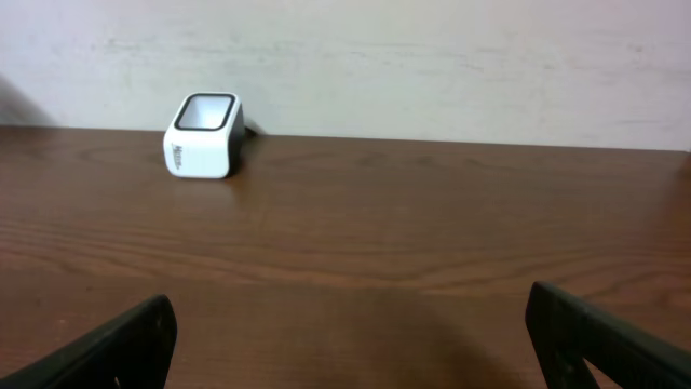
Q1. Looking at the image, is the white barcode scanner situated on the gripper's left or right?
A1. left

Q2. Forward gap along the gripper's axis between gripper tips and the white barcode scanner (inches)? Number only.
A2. 14.9

